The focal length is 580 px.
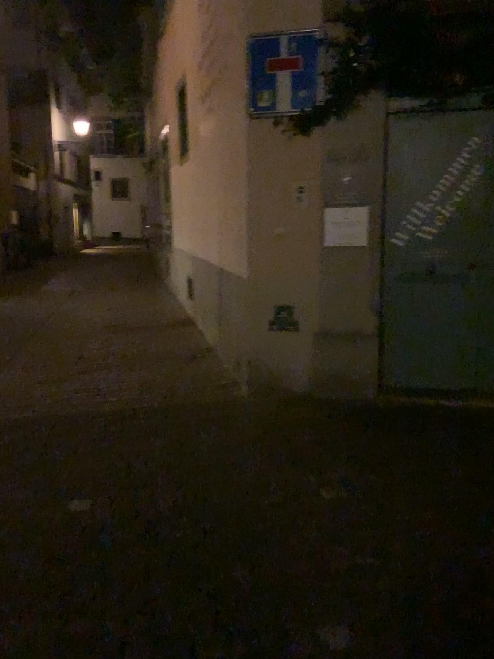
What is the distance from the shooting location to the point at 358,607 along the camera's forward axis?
84.3 inches

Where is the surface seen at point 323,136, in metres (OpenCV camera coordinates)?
(0.54, -1.38, 4.14)

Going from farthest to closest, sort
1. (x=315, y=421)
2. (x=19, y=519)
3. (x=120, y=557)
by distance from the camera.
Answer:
(x=315, y=421), (x=19, y=519), (x=120, y=557)

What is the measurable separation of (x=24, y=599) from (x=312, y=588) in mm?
1087

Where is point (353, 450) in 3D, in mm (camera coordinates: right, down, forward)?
(624, 712, 3447)

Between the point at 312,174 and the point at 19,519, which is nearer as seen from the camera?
the point at 19,519

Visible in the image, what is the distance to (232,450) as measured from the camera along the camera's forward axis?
11.5ft

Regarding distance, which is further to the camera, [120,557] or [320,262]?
[320,262]

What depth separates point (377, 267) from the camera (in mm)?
4169

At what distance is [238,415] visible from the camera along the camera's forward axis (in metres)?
4.09

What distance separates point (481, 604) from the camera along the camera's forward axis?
7.05 ft

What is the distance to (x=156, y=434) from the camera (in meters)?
3.81

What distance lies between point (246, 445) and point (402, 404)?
1250mm

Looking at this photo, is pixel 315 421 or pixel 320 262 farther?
pixel 320 262

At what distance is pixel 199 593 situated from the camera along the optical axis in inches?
88.4

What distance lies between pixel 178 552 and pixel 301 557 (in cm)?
52

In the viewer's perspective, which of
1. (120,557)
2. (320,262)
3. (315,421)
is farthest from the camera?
(320,262)

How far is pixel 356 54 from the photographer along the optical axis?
12.6 ft

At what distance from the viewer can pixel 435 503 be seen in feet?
9.33

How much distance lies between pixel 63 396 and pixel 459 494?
305 cm

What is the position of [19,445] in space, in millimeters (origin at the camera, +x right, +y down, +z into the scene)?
(-1423, 727, 3674)

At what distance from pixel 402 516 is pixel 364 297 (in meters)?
1.85

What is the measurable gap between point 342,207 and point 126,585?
2.86 m
